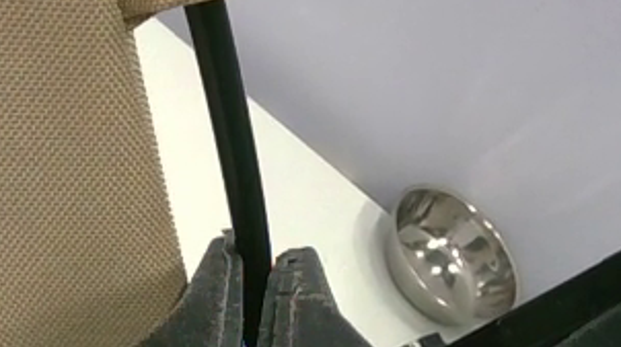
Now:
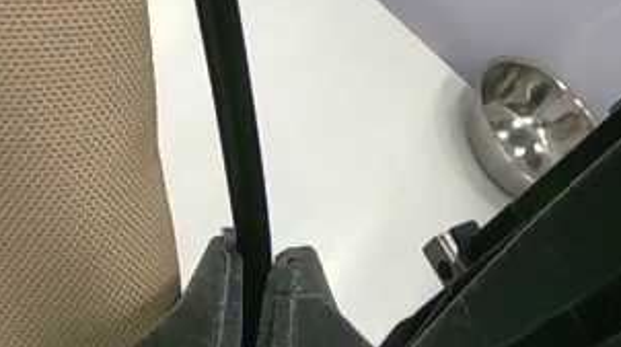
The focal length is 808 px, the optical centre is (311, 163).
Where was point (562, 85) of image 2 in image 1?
[473, 209]
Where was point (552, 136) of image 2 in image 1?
[465, 257]
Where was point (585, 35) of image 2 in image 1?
[488, 163]
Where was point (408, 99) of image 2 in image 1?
[329, 231]
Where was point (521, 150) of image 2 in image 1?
[437, 269]
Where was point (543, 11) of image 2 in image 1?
[450, 141]
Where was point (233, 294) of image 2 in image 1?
on the gripper
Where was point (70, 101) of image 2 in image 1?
out of view
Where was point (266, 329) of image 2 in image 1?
on the gripper
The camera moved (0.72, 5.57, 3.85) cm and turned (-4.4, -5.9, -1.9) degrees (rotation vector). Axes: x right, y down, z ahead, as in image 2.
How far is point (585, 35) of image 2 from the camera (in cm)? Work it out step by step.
In image 1: (488, 163)
Lens distortion: small
Corrected for the turn = (488, 163) rotated by (4.4, 5.9, 1.9) degrees = (579, 107)
Disparity in y = 107 - 35 = 72 px
Pixels from centre = 107 - 163 = -56 px
Depth = (focal length * move down - pixels from centre * move ahead) / disparity = (808 * 5.57 - (-56) * 3.85) / 72 = (4500.56 - (-215.6)) / 72 = 4716.16 / 72 = 65.5 cm
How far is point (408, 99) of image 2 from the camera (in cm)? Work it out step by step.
In image 1: (329, 231)
Lens distortion: small
Corrected for the turn = (329, 231) rotated by (4.4, 5.9, 1.9) degrees = (411, 171)
Disparity in y = 171 - 99 = 72 px
Pixels from centre = 171 - 163 = 8 px
Depth = (focal length * move down - pixels from centre * move ahead) / disparity = (808 * 5.57 - 8 * 3.85) / 72 = (4500.56 - 30.8) / 72 = 4469.76 / 72 = 62.1 cm
